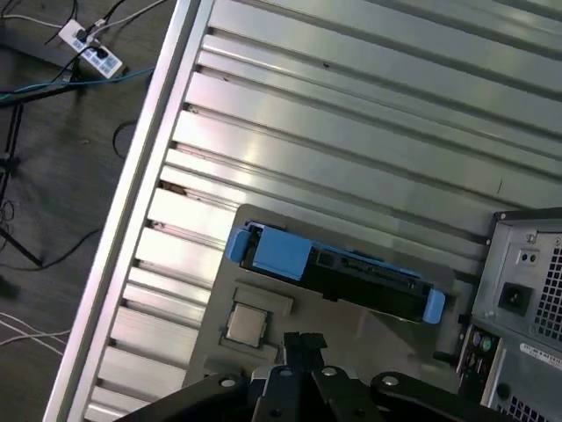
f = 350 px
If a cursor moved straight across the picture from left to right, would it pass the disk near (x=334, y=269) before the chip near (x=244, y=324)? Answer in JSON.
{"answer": "no"}
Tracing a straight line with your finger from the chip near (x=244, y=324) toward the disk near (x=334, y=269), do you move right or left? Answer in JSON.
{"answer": "right"}
